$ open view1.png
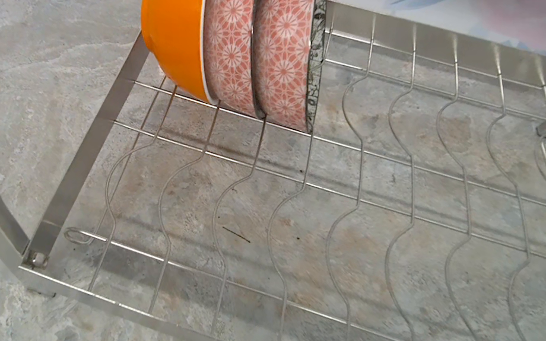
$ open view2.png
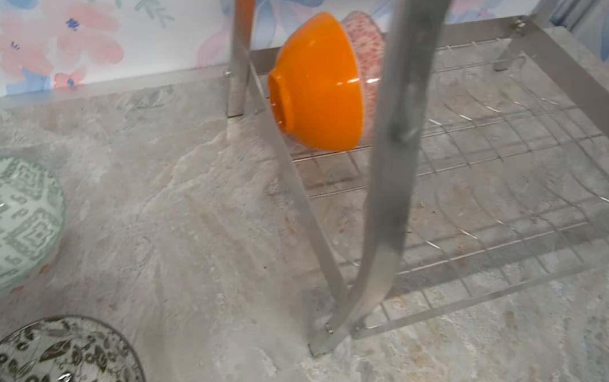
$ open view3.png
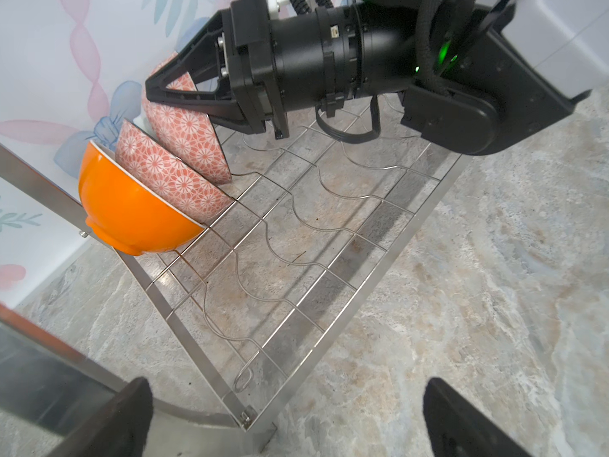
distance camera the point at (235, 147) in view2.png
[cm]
42.0 centimeters
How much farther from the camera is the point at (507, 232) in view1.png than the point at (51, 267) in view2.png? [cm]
5.9 centimeters
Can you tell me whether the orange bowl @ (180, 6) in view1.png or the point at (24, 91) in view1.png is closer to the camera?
The orange bowl @ (180, 6) in view1.png
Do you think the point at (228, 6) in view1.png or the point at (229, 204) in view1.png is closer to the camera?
The point at (228, 6) in view1.png
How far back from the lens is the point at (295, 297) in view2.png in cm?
34.1 centimeters
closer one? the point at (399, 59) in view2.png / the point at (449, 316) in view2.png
The point at (399, 59) in view2.png
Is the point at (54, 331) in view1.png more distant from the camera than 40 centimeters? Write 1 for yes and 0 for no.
0
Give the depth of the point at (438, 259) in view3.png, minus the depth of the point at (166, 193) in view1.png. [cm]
-5.4 centimeters
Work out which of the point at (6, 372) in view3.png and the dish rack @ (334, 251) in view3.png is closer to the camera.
The point at (6, 372) in view3.png
